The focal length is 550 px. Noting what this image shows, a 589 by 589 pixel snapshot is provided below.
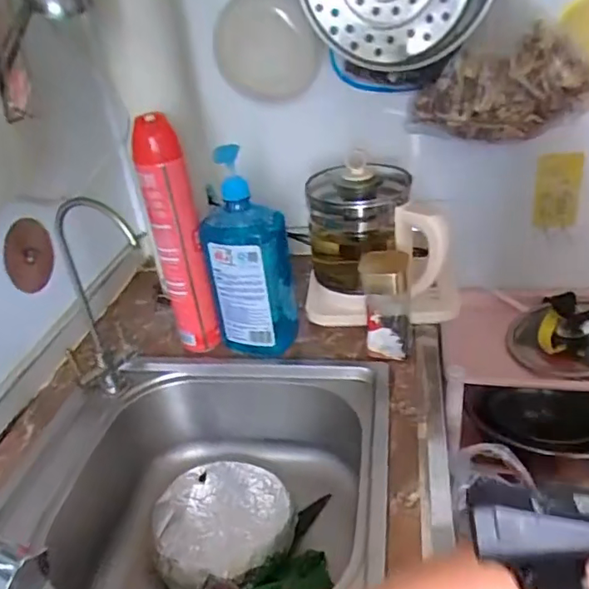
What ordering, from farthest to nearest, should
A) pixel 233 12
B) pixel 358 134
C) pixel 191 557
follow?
pixel 358 134
pixel 233 12
pixel 191 557

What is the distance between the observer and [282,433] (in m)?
0.80

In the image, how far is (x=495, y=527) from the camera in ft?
0.89

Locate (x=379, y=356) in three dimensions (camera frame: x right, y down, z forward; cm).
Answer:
(11.8, 8.6, 75.7)

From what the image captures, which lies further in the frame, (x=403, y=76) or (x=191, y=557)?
(x=403, y=76)

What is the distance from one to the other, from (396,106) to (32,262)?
2.256ft

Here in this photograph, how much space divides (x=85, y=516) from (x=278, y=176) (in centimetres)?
88.6

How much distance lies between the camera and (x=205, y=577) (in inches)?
24.72

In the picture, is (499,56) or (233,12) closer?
(499,56)

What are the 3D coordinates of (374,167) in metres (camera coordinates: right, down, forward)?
(0.120, -0.189, 0.817)

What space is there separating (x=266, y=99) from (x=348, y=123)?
6.81 inches

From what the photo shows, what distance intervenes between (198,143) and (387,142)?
431 millimetres

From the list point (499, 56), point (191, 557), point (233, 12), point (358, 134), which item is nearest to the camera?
point (191, 557)

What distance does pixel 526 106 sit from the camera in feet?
2.34

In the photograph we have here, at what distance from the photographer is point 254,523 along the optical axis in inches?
26.86

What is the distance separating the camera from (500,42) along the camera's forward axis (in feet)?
2.31

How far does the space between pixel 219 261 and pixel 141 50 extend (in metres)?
0.34

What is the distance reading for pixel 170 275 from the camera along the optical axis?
753 mm

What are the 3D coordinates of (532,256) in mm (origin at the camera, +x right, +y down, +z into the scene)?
(443, -70, 1020)

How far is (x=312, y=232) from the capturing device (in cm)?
80.1

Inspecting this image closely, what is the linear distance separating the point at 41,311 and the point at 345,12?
60.4 centimetres

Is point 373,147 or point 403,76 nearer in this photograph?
point 403,76

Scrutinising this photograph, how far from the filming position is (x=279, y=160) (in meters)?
1.30
